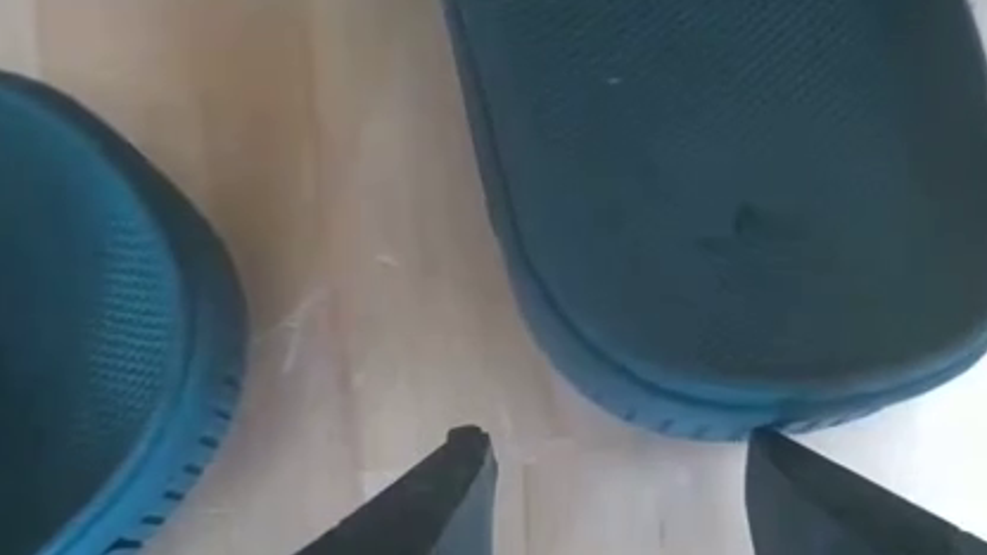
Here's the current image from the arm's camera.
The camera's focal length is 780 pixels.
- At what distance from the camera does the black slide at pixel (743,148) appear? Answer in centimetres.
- About 12.0 centimeters.
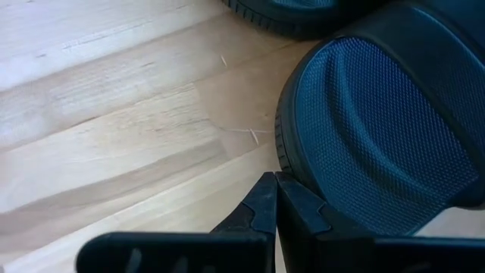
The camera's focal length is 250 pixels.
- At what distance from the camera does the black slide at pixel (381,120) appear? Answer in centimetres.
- About 11.4 centimeters.
